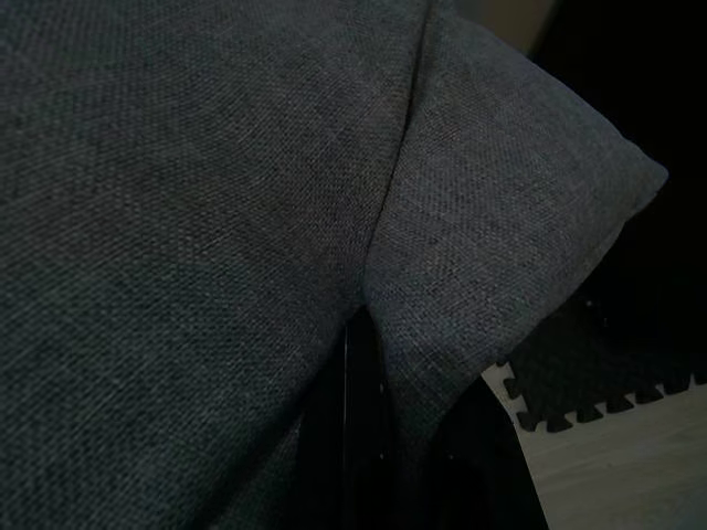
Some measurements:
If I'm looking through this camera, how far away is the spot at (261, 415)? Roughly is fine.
7 cm
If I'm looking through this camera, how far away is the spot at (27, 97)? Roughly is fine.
6 cm
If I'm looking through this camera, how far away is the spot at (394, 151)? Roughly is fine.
10 cm
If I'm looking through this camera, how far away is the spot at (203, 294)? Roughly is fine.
7 cm
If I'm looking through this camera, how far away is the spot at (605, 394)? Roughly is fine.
72 cm
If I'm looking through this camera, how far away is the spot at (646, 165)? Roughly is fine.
11 cm
